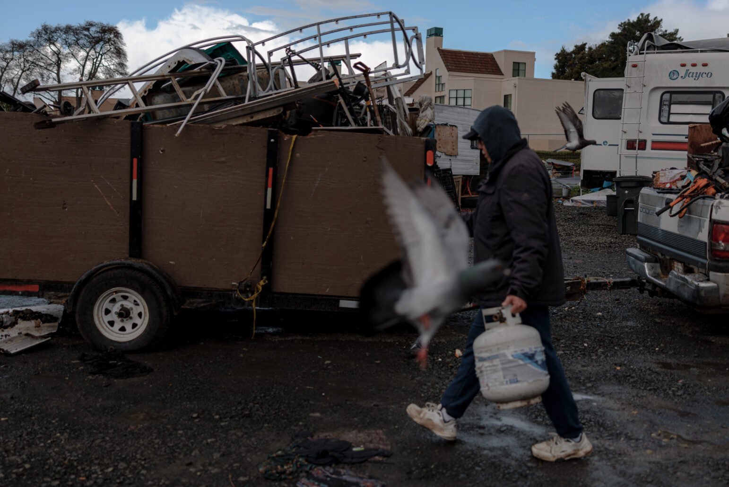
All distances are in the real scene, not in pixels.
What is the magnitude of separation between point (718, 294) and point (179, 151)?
465cm

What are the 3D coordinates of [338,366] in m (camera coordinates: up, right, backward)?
(-0.97, -0.21, -5.32)

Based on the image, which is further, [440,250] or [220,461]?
[220,461]

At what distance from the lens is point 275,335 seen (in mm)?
6234

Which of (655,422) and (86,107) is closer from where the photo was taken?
(655,422)

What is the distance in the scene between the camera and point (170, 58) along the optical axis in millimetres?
6469

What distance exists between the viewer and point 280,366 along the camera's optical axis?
17.4ft

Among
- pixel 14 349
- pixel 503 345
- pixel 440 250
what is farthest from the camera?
pixel 14 349

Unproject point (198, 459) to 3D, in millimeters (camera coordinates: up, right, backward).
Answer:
(-1192, -916, -3715)

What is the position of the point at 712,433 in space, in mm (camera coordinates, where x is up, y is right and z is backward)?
(-1159, 2123, -4098)

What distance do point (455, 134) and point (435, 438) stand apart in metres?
15.4

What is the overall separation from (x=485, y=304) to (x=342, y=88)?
304 centimetres

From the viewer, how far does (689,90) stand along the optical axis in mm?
12953

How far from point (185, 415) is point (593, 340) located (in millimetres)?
3737

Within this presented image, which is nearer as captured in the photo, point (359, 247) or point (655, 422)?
point (655, 422)

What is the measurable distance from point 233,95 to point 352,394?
325 cm

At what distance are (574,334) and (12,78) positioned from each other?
35.3 meters

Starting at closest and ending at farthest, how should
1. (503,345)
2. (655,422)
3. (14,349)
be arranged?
(503,345), (655,422), (14,349)

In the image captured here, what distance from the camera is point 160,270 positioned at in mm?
5539

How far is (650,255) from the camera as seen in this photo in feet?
23.0

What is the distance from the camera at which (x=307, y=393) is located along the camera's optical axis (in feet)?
15.5

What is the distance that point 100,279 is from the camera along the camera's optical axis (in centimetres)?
544

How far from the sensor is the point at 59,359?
5387 mm
